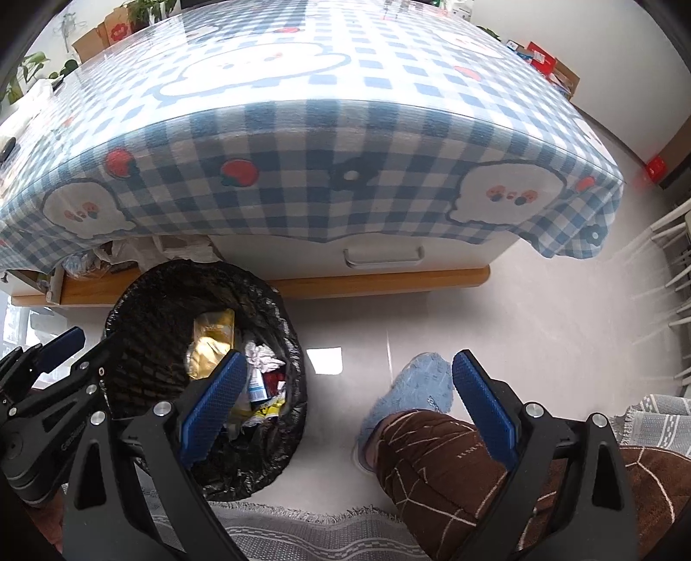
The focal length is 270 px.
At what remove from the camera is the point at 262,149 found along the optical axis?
12.0cm

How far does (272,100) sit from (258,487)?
0.311m

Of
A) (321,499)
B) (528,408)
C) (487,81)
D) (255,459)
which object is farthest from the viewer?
(321,499)

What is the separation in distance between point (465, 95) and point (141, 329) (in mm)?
436

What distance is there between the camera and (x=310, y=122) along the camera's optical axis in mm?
111

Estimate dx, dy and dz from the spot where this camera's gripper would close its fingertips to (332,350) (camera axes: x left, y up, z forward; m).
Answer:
(0.041, -0.101, 0.388)

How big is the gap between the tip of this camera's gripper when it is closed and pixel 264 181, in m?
0.110

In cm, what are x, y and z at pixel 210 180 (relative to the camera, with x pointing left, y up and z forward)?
(8.4, 6.0, 13.3)

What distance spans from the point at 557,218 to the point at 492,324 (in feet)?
1.359

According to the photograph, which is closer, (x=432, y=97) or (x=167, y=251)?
(x=432, y=97)

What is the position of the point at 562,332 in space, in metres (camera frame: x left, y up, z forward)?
(-0.609, -0.147, 0.585)

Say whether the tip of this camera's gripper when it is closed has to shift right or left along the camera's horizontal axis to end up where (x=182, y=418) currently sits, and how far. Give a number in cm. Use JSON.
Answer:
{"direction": "left", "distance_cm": 5.4}

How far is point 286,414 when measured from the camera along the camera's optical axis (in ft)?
0.816

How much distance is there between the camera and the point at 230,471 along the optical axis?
0.212m

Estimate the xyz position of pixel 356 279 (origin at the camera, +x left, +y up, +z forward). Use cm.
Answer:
(-0.5, 0.3, 38.2)

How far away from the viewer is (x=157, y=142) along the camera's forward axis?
0.321 ft

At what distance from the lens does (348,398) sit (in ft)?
1.594

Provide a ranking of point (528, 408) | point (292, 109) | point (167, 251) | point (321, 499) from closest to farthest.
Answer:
point (528, 408) < point (292, 109) < point (167, 251) < point (321, 499)

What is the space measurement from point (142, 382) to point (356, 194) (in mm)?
385

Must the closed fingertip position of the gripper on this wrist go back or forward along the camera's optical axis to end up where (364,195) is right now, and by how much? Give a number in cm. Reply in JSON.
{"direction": "forward", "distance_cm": 3.8}

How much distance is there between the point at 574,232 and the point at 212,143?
0.330m

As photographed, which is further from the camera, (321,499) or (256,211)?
(321,499)

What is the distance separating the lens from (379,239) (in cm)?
31.0

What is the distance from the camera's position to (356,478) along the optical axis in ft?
1.393

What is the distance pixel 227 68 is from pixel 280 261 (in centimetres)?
23.4

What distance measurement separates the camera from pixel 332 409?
475mm

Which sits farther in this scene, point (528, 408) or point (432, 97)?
point (432, 97)
